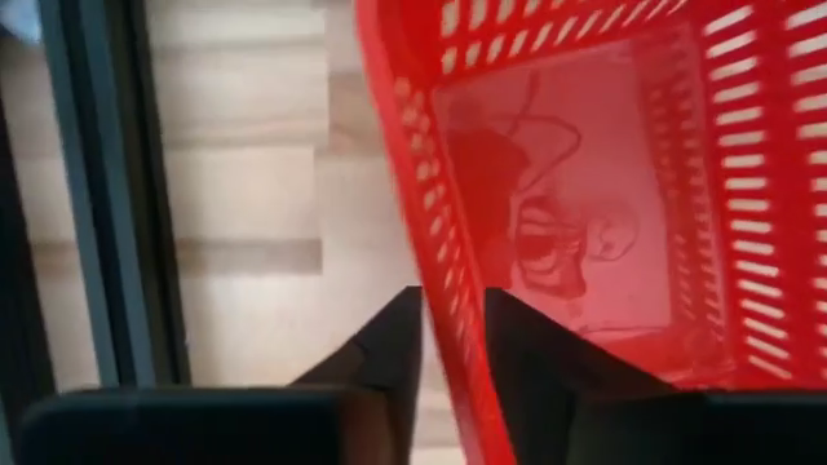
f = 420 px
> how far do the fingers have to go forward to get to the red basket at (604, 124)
1.7 inches
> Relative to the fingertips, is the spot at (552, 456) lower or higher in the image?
lower
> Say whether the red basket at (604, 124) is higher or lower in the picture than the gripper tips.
higher
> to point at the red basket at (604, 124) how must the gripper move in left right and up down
right 2.0 inches / up 1.7 inches
